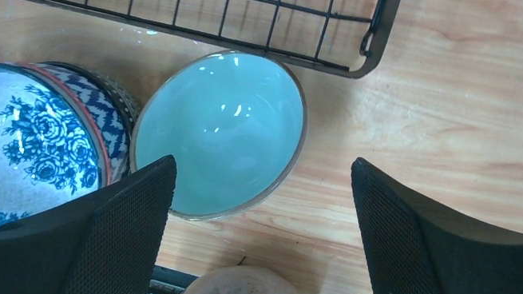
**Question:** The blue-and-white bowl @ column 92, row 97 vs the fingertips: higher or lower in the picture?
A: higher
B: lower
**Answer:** A

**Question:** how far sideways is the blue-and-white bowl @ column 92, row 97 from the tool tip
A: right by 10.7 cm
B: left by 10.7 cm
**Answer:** B

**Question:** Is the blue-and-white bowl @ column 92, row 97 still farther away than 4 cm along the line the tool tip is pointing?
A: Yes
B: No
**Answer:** A

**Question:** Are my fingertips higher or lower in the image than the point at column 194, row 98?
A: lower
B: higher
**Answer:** A

